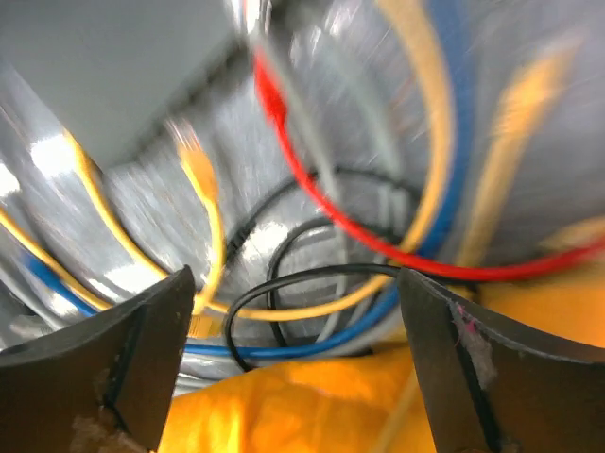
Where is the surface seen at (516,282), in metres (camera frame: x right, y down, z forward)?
(0.104, 0.027, 0.176)

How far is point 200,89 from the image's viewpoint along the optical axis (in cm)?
21.5

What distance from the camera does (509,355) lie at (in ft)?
0.236

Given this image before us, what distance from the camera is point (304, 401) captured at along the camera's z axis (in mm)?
185

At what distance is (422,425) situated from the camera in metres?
0.156

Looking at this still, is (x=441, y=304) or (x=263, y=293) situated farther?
(x=263, y=293)

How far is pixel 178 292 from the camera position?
0.131 m

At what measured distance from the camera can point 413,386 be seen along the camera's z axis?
0.178 metres

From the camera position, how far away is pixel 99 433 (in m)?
0.079

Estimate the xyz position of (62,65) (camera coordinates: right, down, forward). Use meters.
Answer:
(-0.130, -0.089, 0.200)

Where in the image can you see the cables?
(285, 352)

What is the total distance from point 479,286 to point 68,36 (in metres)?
0.250

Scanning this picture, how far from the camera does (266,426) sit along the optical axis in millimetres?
171

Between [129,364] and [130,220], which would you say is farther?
[130,220]

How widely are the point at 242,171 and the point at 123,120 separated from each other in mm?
71

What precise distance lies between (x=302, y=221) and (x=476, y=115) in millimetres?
111

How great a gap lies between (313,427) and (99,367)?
12.1 centimetres

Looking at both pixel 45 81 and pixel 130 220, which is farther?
pixel 130 220
